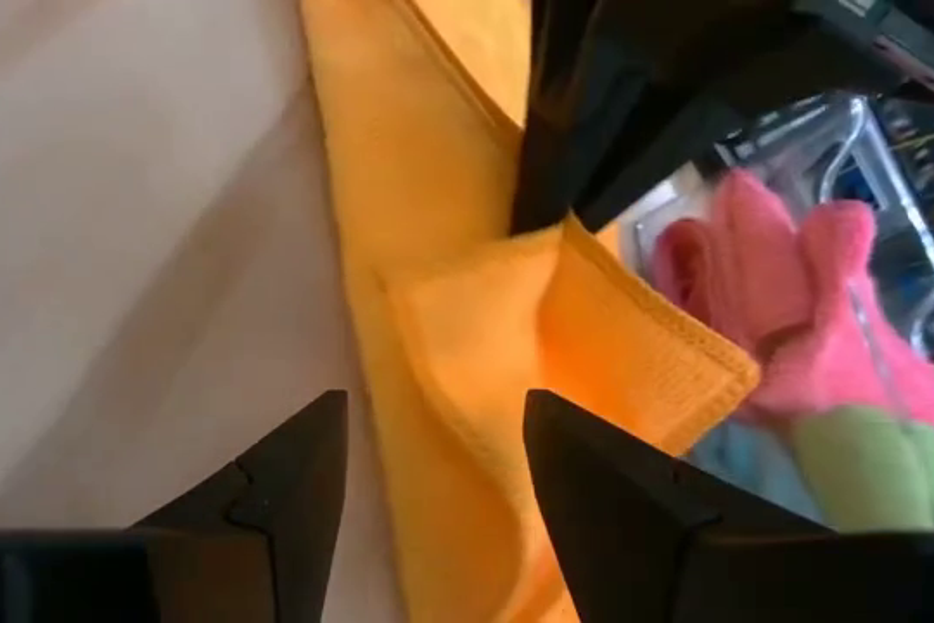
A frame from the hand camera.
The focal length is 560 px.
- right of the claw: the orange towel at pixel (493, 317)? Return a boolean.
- True
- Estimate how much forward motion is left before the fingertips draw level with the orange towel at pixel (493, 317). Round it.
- About 3 cm, forward only.
